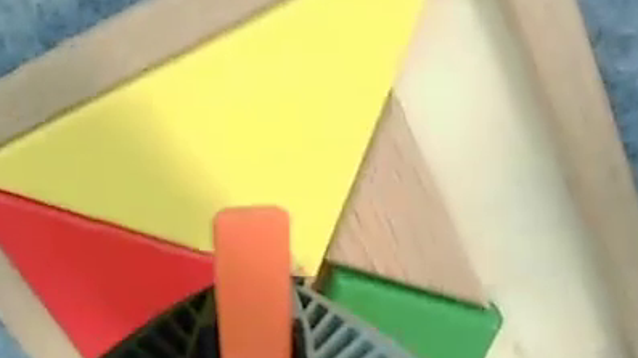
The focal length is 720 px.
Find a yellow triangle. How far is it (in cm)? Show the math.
Pixel: (261, 117)
Endpoints: (205, 43), (319, 263)
Size in the image = √((319 − 205)² + (263 − 43)²) = 248 px
Physical size ≈ 4.5 cm
Depth = focal length × physical size / size in the image = 720 × 4.5 / 248 = 13.1 cm
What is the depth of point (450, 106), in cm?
13.0
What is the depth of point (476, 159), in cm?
13.4
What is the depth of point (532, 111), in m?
0.126
